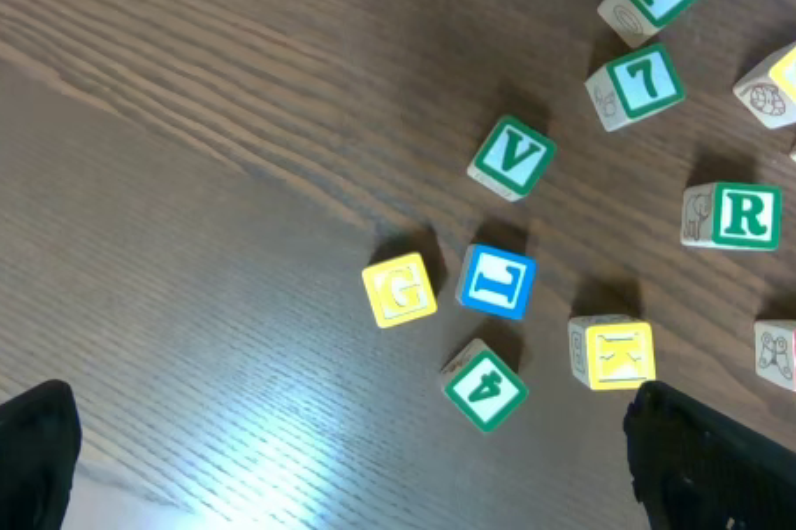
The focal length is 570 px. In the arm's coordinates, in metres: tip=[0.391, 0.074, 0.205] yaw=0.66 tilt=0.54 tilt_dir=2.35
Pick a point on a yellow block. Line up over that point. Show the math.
Yellow block: at (396, 278)
Going straight down, the gripper lands at: (370, 313)
Gap right in the picture: about 0.013 m
Gap up in the picture: about 0.017 m
Picture right, in the arm's axes = (cos(yaw), sin(yaw)) = (cos(0.66), sin(0.66)) = (0.790, 0.613)
Picture up, in the arm's axes = (-sin(yaw), cos(yaw)) = (-0.613, 0.790)
Move = gap right * picture right + gap up * picture up = 0.013 * (0.790, 0.613) + 0.017 * (-0.613, 0.790) = (0.000, 0.021) m
Goal = tip + move = (0.391, 0.074) + (0.000, 0.021) = (0.391, 0.095) m
Length of the move = sqrt(0.000^2 + 0.021^2) = 0.021 m
Lined up before the move (within 0.02 m)? 0.021 >= 0.02, so no
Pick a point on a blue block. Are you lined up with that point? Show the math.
Blue block: at (496, 278)
Going straight down, the gripper lands at: (370, 313)
Gap right in the picture: about 0.060 m
Gap up in the picture: about 0.018 m
Picture right, in the arm's axes = (cos(yaw), sin(yaw)) = (cos(0.66), sin(0.66)) = (0.790, 0.613)
Picture up, in the arm's axes = (-sin(yaw), cos(yaw)) = (-0.613, 0.790)
Move = gap right * picture right + gap up * picture up = 0.060 * (0.790, 0.613) + 0.018 * (-0.613, 0.790) = (0.036, 0.051) m
Goal = tip + move = (0.391, 0.074) + (0.036, 0.051) = (0.427, 0.125) m
Length of the move = sqrt(0.036^2 + 0.051^2) = 0.062 m
Lined up (within 0.02 m)? 0.062 >= 0.02, so no
